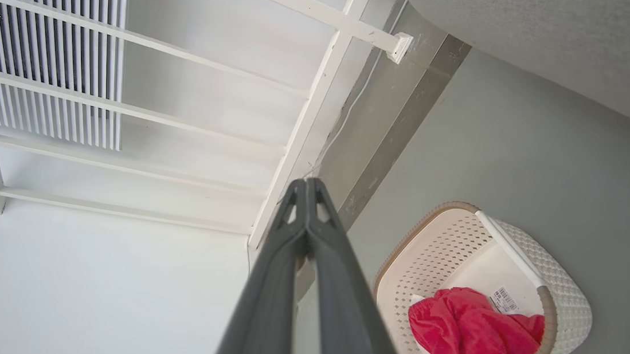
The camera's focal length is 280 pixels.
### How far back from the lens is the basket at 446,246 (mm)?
503

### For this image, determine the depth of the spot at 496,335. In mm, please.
386

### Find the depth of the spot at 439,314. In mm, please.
456

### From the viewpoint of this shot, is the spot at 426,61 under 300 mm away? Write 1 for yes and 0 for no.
0

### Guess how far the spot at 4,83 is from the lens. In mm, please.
600

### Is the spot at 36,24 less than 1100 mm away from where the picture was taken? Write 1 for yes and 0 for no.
1

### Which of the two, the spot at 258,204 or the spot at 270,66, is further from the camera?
spot at 258,204

